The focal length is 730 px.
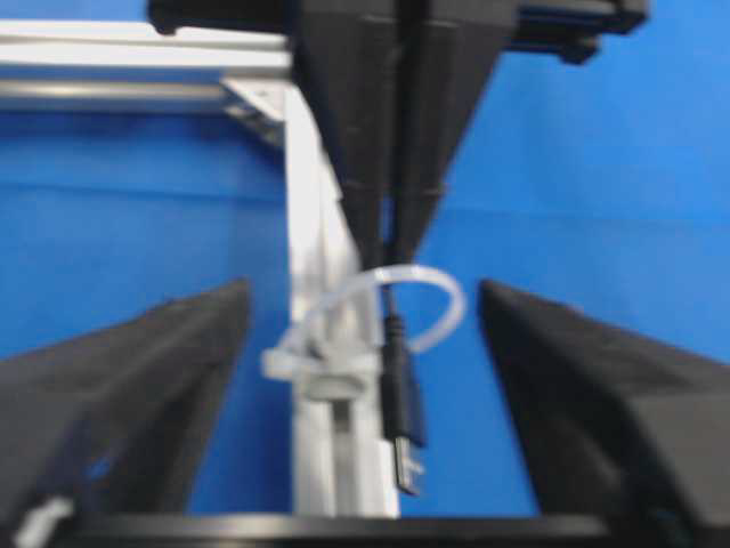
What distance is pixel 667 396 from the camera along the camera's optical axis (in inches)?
3.23

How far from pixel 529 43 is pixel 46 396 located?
0.604 feet

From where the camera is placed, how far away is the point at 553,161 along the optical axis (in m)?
0.34

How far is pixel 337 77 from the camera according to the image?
178 millimetres

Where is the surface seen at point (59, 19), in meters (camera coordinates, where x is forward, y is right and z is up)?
(0.371, -0.150, 0.128)

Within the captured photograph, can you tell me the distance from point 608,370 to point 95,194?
25.5 cm

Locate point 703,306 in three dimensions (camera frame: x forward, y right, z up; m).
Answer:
(0.297, 0.144, -0.015)

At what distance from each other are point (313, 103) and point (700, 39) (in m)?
0.32

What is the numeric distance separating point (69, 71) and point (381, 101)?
194 millimetres

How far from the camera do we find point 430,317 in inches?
11.02

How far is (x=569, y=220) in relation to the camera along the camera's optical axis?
319mm

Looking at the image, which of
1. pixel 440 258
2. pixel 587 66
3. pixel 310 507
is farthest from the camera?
pixel 587 66

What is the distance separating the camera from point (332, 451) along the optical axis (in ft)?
0.73

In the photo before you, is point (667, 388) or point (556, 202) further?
point (556, 202)

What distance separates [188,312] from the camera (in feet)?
0.42

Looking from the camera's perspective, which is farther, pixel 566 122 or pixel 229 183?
pixel 566 122

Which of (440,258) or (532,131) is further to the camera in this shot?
(532,131)

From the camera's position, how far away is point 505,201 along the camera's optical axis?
0.32m

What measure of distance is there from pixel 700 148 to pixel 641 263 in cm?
9.1

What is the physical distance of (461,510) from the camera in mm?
235

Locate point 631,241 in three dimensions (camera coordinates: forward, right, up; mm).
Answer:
(316, 122, 12)

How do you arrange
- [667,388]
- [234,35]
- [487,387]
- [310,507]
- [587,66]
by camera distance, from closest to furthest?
[667,388]
[310,507]
[487,387]
[234,35]
[587,66]

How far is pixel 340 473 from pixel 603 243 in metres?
0.16
